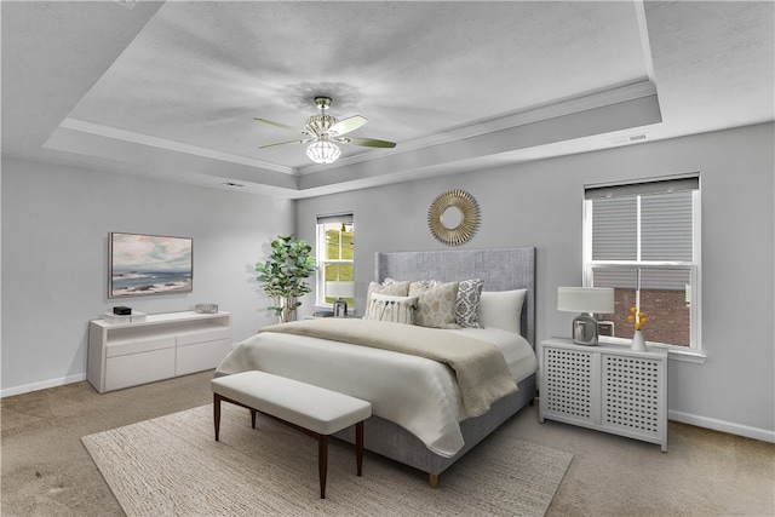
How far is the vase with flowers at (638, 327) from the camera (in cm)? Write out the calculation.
Edges: (635, 306), (635, 351)
Real size: about 34.2 cm
Apparent size = 351 - 306 = 45 px
Focal length: about 420 px
Distance = focal length * real size / apparent size = 420 * 34.2 / 45 = 319.2 cm
